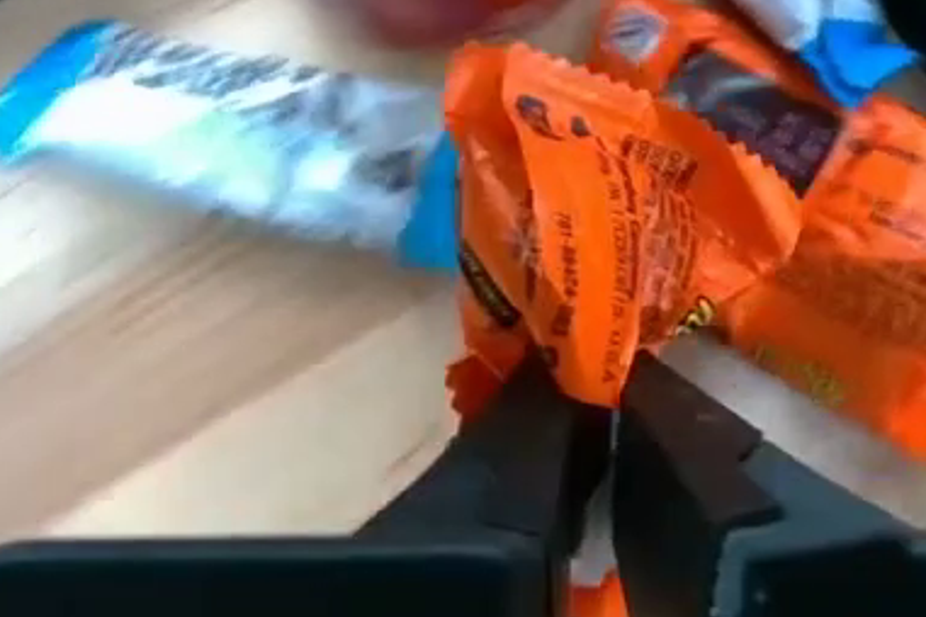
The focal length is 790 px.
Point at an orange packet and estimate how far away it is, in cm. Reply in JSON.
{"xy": [630, 217], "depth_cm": 9.3}
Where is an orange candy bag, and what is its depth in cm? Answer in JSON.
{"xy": [888, 321], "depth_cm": 11.9}
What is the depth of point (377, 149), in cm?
13.2
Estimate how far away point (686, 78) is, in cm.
12.9
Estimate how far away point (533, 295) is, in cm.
9.3
